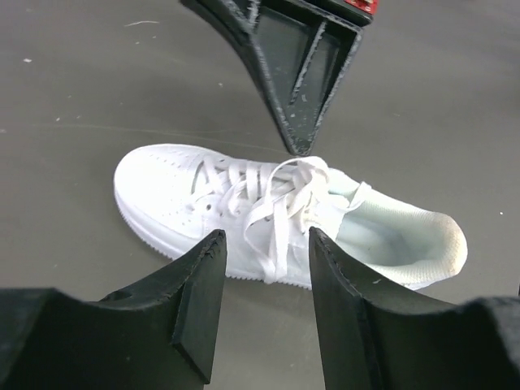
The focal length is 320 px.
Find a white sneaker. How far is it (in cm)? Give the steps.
Position in the image: (179, 192)
Edges: (118, 204), (464, 236)
Apparent size = √((464 − 118)² + (236 − 204)²) = 347 px
Physical size ≈ 27.1 cm
Distance from the camera = focal length × physical size ÷ apparent size = 320 × 27.1 ÷ 347 = 25.0 cm
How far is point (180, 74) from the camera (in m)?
0.37
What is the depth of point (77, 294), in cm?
28.2
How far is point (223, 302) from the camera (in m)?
0.29
